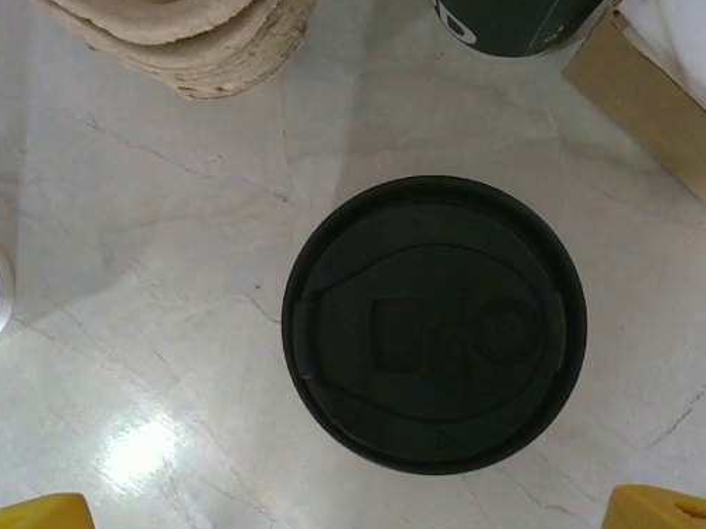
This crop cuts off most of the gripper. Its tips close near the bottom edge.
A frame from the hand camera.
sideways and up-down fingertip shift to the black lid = 2.4cm to the right, then 0.5cm up
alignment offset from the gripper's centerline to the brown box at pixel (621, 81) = 9.6cm to the right, then 6.0cm up
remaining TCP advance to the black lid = 6.7cm
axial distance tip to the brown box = 13.8cm
